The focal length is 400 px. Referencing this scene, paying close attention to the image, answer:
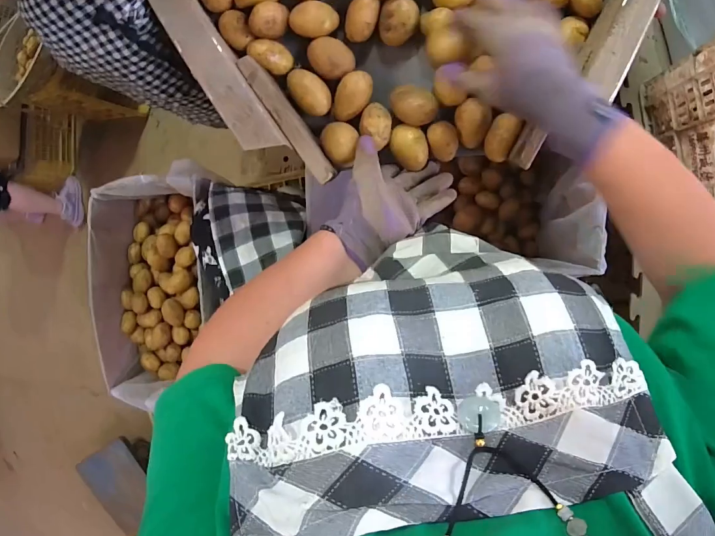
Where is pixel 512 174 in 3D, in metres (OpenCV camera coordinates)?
(0.334, -0.209, 0.816)

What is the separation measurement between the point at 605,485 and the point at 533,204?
2.463 feet

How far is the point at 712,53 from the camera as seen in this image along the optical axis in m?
0.324

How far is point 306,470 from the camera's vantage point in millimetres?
169

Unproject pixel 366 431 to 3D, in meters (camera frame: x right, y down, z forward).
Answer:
(0.003, 0.076, 0.176)

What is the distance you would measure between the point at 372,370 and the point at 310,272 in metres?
0.159

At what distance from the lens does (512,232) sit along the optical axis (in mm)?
808

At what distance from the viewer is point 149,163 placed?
1385mm

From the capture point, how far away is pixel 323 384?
205mm

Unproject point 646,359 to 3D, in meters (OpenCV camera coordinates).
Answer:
(0.177, 0.056, 0.196)

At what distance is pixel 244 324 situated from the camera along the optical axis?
1.004ft

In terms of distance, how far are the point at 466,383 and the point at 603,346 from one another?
84 mm

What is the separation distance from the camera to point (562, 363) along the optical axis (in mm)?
194

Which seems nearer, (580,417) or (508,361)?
(580,417)

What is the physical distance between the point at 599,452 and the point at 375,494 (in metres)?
0.110

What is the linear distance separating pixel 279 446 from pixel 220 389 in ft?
0.307

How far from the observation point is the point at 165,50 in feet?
1.306

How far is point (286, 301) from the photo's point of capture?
0.327 meters

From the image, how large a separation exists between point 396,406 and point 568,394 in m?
0.089
